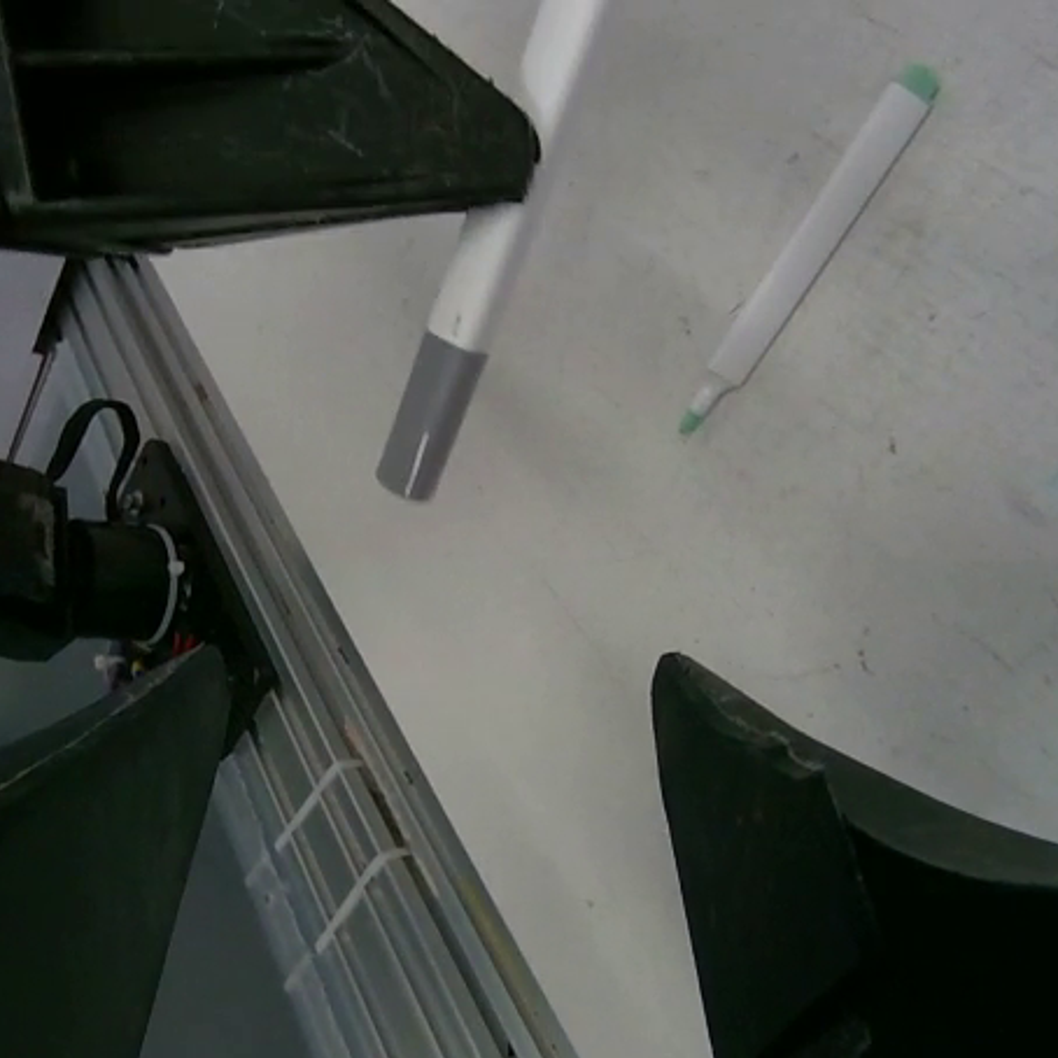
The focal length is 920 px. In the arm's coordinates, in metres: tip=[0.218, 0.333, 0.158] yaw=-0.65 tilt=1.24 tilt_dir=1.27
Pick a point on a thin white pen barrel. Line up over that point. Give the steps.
Thin white pen barrel: pixel (891, 127)
Spot straight below the gripper: (821, 711)
Error right in the image ≈ 0.038 m
Error up in the image ≈ 0.151 m
Image right, in the arm's axes = (cos(yaw), sin(yaw)) = (cos(-0.65), sin(-0.65)) = (0.796, -0.605)
Image up, in the arm's axes = (-sin(yaw), cos(yaw)) = (0.605, 0.796)
Move = error right · image right + error up · image up = 0.038 · (0.796, -0.605) + 0.151 · (0.605, 0.796) = (0.122, 0.097) m
Goal = tip + move = (0.218, 0.333) + (0.122, 0.097) = (0.340, 0.430) m
Length of the move = √(0.122² + 0.097²) = 0.156 m
Lined up to begin with (within 0.02 m)? 0.156 ≥ 0.02, so no
